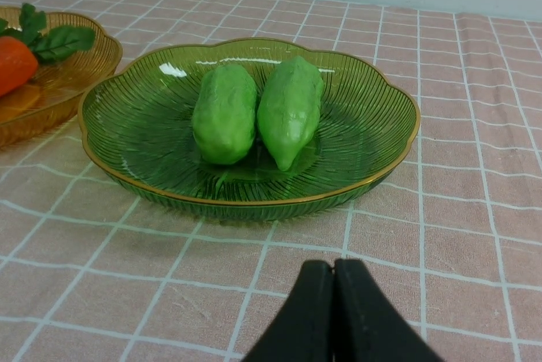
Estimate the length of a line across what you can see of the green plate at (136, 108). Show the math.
Real span ≈ 23.5 cm
Edge pixels: (81, 129), (417, 129)
Apparent span = 417 - 81 = 336 px
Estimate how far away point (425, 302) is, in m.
0.301
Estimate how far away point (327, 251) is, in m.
0.328
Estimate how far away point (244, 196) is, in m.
0.367
